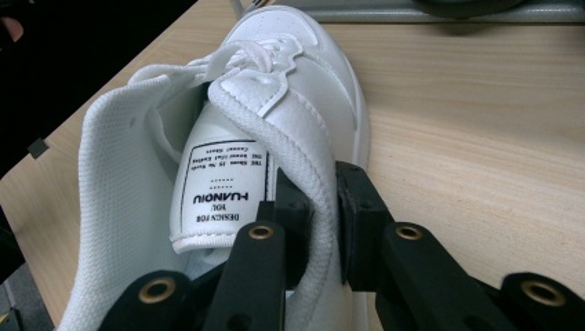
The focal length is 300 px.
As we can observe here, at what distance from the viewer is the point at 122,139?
0.091 metres

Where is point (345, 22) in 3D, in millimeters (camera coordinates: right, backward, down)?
(50, -280, -134)

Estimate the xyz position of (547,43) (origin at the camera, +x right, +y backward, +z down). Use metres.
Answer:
(0.156, -0.183, -0.075)

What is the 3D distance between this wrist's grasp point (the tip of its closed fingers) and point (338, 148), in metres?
0.044

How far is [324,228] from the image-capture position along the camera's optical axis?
0.084 metres

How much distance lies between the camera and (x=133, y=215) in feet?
0.303

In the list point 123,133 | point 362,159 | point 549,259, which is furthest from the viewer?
point 362,159

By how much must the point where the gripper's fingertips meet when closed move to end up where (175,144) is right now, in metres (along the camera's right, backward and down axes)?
(-0.057, -0.012, -0.015)

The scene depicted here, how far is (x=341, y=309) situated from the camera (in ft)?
0.287

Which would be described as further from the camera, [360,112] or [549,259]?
[360,112]

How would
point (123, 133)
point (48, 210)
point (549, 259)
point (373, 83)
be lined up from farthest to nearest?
point (48, 210), point (373, 83), point (549, 259), point (123, 133)

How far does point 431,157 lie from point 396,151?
2.0 centimetres

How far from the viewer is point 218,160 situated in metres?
0.108

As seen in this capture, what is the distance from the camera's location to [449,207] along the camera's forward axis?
0.485 feet

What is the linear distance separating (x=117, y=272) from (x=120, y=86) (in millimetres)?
390

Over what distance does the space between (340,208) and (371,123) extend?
12.1 centimetres

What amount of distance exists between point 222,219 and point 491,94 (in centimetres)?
17.3

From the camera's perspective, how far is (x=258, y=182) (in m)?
0.103

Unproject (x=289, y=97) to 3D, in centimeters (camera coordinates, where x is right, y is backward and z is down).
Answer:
(-0.1, -12.2, -2.8)

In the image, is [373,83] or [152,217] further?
[373,83]

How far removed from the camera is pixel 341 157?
0.153 metres

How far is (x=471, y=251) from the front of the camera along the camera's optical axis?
13.3 cm

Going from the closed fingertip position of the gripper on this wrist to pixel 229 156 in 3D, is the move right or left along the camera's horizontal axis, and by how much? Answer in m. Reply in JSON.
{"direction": "left", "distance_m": 0.031}

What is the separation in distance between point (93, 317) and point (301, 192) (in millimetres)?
65

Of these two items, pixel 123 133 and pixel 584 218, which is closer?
pixel 123 133

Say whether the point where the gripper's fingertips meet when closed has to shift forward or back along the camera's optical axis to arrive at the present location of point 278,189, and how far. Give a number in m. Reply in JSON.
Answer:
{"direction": "back", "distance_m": 0.026}

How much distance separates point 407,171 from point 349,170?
0.249ft
